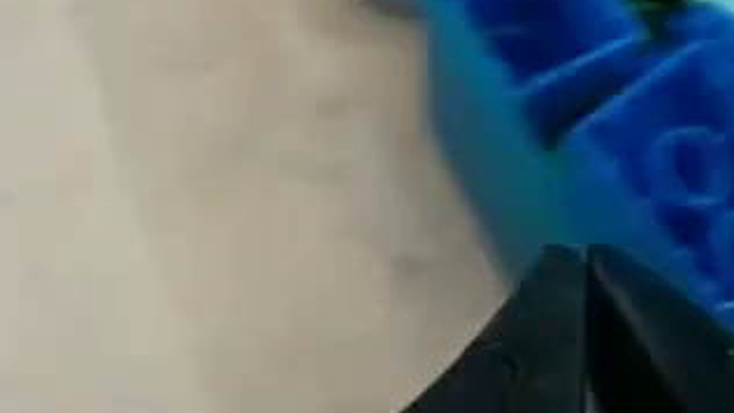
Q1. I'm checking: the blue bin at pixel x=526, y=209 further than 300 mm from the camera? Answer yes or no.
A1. No.

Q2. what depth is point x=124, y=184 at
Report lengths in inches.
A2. About 7.6 in.

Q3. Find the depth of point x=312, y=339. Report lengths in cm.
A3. About 18.3 cm.

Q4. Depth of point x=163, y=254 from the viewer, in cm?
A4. About 18.9 cm.

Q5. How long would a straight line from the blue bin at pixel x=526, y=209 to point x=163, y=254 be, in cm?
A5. About 8.7 cm.

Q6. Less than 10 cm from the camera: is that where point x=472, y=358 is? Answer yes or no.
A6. Yes.

